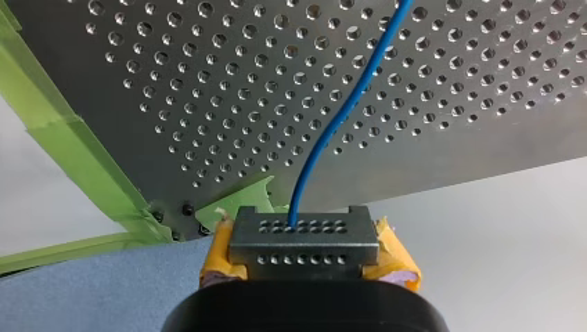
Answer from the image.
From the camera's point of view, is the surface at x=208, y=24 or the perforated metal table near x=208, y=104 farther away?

The perforated metal table near x=208, y=104

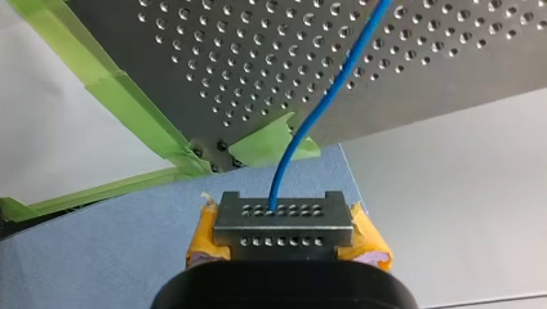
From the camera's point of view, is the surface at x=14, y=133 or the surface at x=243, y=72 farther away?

The surface at x=14, y=133

